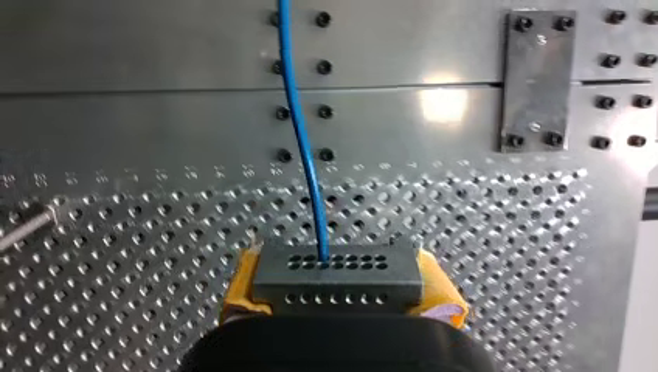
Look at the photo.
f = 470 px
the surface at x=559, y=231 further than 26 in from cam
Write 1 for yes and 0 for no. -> 0
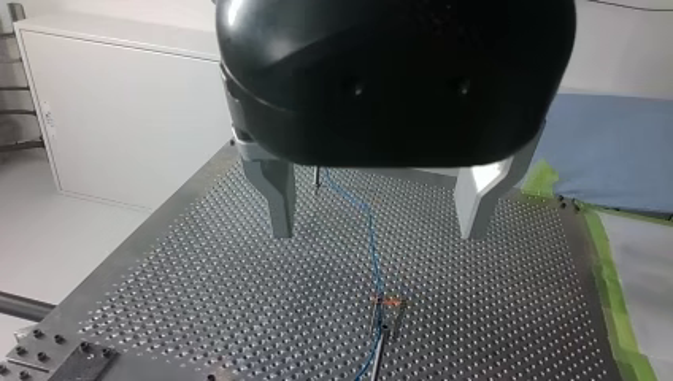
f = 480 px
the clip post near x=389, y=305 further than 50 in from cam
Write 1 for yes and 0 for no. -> 0
